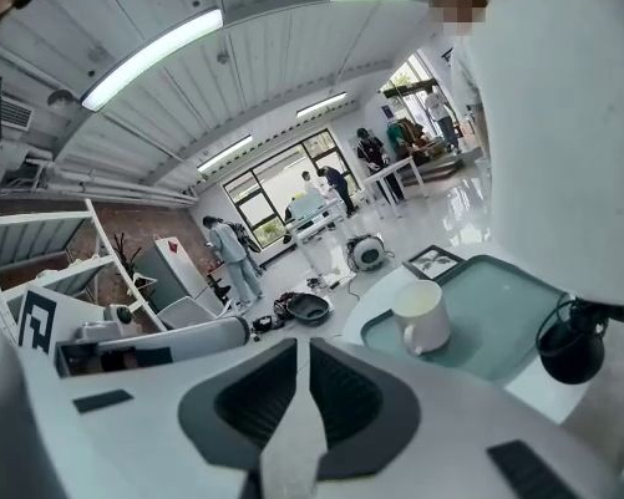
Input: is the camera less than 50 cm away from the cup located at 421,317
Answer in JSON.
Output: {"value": true}
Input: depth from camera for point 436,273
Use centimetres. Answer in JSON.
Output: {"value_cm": 41.3}
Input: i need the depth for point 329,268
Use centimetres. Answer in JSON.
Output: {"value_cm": 261.7}
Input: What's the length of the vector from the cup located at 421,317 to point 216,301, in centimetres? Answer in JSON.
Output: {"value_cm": 267.9}
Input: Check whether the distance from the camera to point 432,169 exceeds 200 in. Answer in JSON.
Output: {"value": false}
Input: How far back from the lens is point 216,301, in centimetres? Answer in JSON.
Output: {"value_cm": 238.3}
